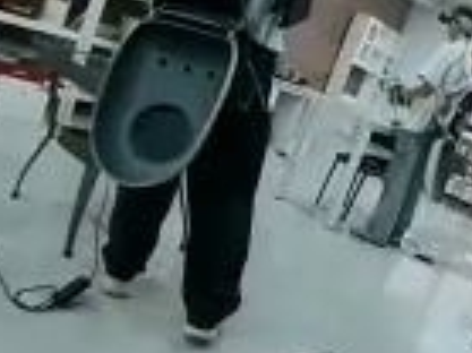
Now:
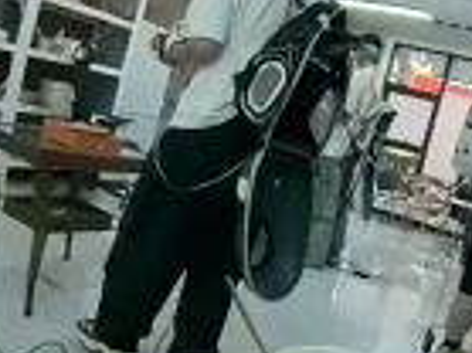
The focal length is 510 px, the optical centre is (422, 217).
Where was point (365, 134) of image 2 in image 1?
[447, 109]
